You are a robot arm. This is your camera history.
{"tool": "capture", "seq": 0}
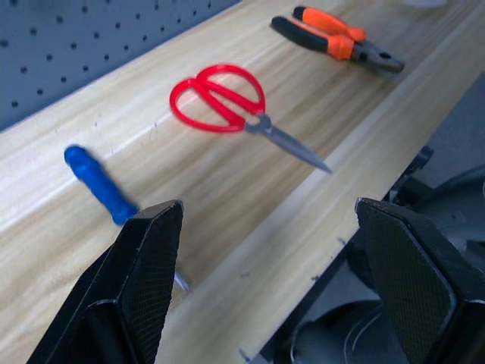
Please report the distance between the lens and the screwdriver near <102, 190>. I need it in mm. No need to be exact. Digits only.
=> 225
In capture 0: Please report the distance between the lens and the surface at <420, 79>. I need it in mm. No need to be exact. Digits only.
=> 295
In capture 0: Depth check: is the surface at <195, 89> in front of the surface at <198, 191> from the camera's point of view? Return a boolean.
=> false
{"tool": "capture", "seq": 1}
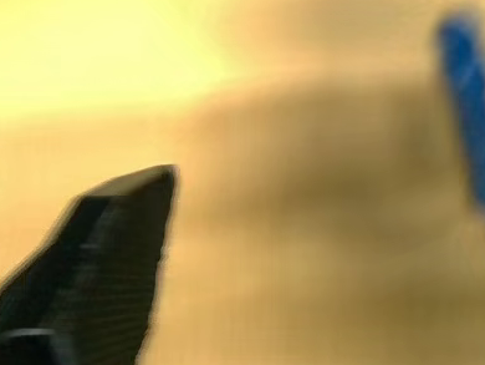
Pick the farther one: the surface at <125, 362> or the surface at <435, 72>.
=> surface at <435, 72>
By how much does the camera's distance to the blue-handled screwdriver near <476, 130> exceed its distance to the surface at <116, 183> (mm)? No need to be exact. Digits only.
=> 97
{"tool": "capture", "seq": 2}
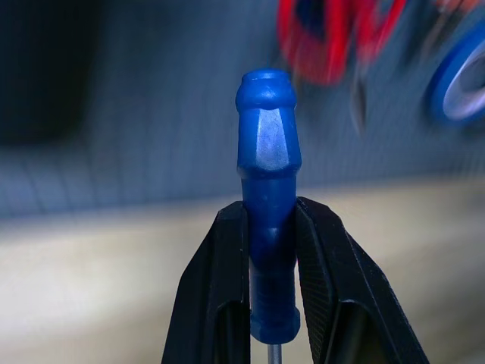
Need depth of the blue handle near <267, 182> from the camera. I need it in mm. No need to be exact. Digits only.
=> 91
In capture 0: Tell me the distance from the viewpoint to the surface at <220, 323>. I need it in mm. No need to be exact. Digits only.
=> 187
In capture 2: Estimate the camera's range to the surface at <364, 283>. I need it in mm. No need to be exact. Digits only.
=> 63
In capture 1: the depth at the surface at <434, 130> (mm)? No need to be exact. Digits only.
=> 205
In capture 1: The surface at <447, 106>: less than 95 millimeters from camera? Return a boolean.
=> false
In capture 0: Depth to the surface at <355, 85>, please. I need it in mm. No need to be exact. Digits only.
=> 295
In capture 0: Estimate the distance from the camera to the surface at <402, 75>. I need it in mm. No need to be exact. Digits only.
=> 300
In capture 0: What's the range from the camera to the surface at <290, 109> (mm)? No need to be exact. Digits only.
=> 281
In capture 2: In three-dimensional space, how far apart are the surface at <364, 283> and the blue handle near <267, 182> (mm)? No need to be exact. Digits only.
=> 40
